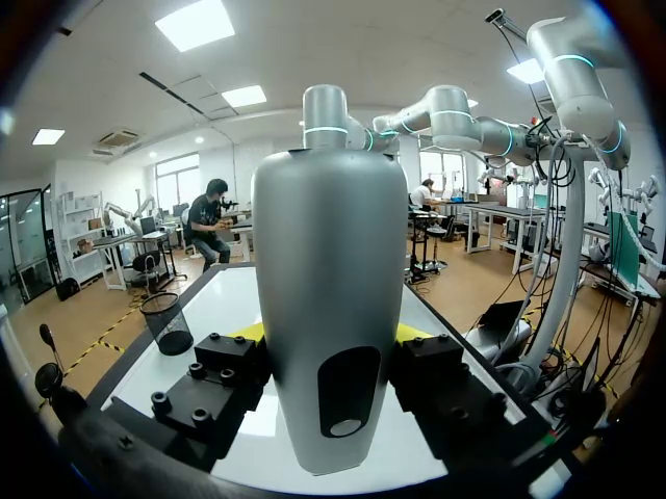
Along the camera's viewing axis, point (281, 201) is 2.6 inches out.
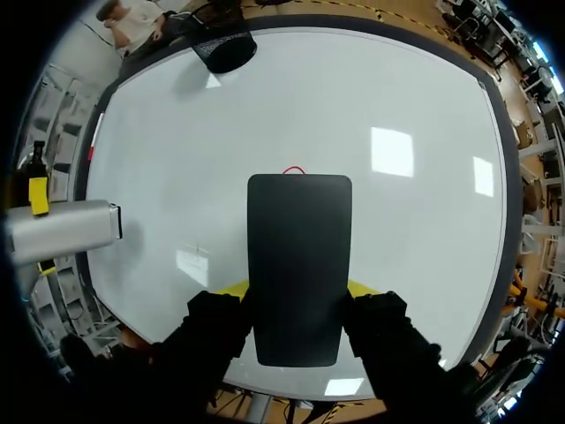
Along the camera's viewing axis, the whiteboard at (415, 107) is 6.6 inches out.
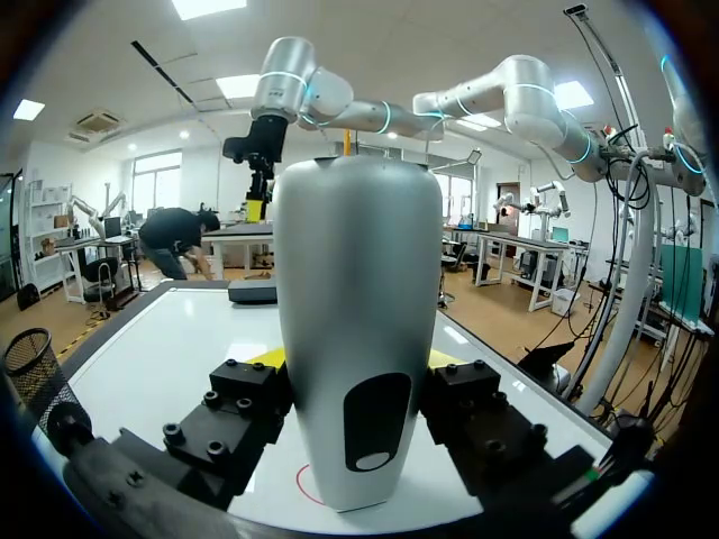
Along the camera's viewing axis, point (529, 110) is 11.2 inches out.
